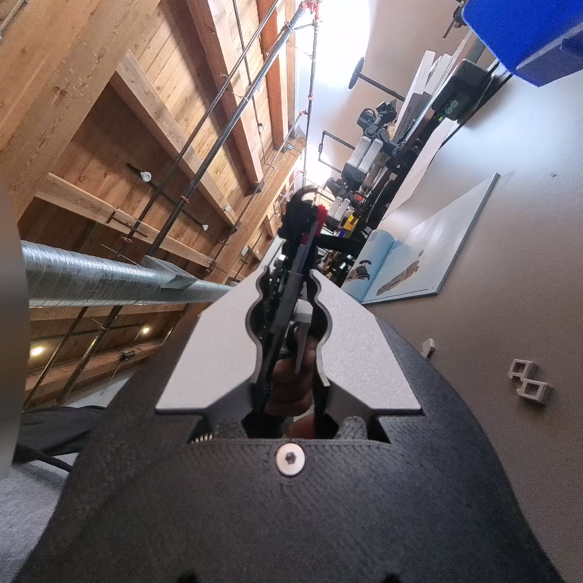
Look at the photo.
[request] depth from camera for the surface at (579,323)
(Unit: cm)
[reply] Roughly 9.7 cm
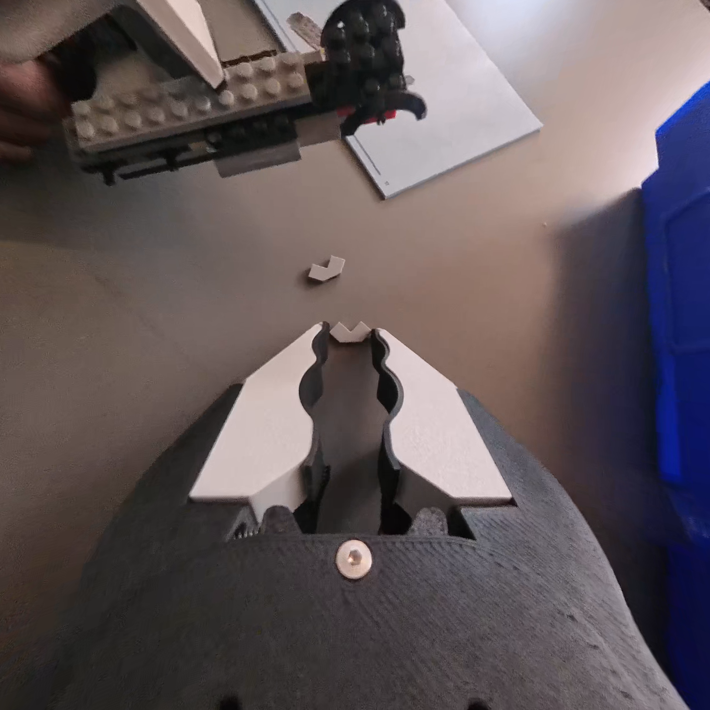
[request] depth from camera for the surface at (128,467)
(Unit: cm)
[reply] Roughly 13.3 cm
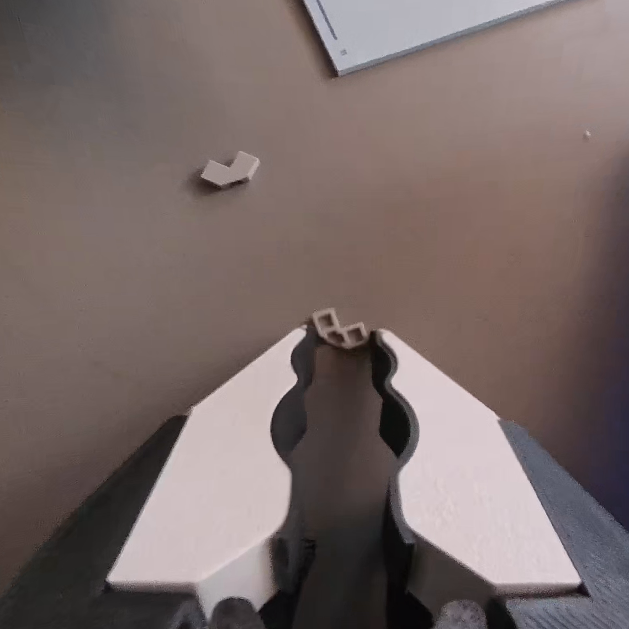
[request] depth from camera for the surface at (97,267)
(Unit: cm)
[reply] Roughly 16.8 cm
